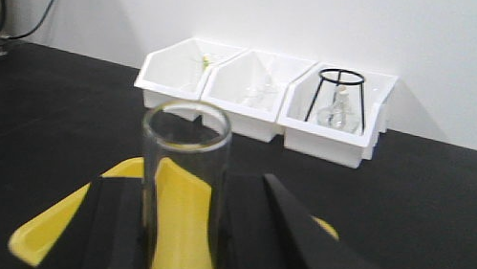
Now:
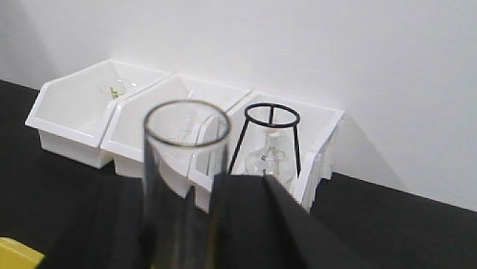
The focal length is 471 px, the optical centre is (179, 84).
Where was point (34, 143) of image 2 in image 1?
[139, 101]
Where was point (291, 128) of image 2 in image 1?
[358, 86]
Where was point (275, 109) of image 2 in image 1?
[342, 73]
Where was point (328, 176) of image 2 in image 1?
[384, 130]
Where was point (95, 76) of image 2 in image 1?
[183, 50]
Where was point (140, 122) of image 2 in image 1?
[230, 82]
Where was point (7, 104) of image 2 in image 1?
[106, 75]
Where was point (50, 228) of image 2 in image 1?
hidden
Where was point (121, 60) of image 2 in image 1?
[203, 39]
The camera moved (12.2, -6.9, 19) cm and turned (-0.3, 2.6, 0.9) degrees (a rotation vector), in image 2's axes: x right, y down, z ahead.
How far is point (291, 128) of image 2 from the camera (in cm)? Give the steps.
Same point in image 1: (358, 86)
Lens distortion: small
With the camera's turn undone = (358, 86) rotated by (0.3, -2.6, -0.9) degrees = (334, 81)
Disparity in y = 81 - 128 = -47 px
Pixels from centre = 81 - 84 = -3 px
Depth = (focal length * move down - pixels from centre * move ahead) / disparity = (471 * (-6.9) - (-3) * 19) / (-47) = (-3249.9 - (-57)) / (-47) = -3192.9 / (-47) = 67.9 cm
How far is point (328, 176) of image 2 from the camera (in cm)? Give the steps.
Same point in image 1: (384, 130)
Lens distortion: small
With the camera's turn undone = (384, 130) rotated by (0.3, -2.6, -0.9) degrees = (360, 124)
Disparity in y = 124 - 176 = -52 px
Pixels from centre = 124 - 84 = 40 px
Depth = (focal length * move down - pixels from centre * move ahead) / disparity = (471 * (-6.9) - 40 * 19) / (-52) = (-3249.9 - 760) / (-52) = -4009.9 / (-52) = 77.1 cm
